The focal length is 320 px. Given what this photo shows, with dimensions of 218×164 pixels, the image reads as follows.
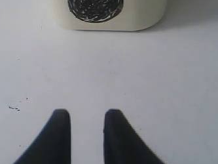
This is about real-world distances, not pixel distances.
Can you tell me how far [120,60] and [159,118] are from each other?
97 mm

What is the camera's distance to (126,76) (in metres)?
0.377

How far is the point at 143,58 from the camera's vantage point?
398 millimetres

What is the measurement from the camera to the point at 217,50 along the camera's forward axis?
1.319 ft

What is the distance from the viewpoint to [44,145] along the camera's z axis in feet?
0.296

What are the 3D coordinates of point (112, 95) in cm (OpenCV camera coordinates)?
(0.3, 1.4, 35.8)

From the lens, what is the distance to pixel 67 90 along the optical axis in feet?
1.199

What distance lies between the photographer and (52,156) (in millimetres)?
85

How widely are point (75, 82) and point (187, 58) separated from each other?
0.450ft

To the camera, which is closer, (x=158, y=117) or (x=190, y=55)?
(x=158, y=117)

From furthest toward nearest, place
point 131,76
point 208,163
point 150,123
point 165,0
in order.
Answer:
point 165,0 > point 131,76 > point 150,123 > point 208,163

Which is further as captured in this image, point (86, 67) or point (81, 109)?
point (86, 67)

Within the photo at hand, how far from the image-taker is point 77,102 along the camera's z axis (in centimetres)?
35.2

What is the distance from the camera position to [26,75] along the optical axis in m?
0.387

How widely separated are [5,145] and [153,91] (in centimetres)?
16.3

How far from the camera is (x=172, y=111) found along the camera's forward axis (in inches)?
13.32

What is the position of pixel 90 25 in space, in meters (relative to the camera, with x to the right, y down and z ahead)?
(-0.025, -0.076, 0.427)

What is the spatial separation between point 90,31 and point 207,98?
0.181 meters

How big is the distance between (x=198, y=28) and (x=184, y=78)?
0.328 ft

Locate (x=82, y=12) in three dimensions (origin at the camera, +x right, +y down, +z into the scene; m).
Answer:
(-0.034, -0.090, 0.407)

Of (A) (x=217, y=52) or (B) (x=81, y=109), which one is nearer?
(B) (x=81, y=109)

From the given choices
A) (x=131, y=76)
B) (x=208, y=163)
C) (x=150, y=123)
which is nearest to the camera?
(x=208, y=163)

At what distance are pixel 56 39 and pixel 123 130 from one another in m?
0.350
